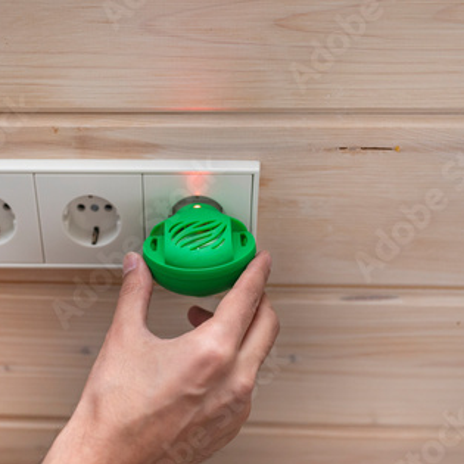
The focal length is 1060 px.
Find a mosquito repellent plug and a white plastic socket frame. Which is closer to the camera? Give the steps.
Mosquito repellent plug: at (198, 248), depth ≈ 63.3 cm
White plastic socket frame: at (68, 206), depth ≈ 70.2 cm
Depths: 63.3 < 70.2
Closer to the camera: mosquito repellent plug
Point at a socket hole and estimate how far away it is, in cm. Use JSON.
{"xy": [92, 221], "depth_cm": 71.1}
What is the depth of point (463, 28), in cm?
64.3
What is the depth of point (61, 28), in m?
0.656
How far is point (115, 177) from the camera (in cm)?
68.2
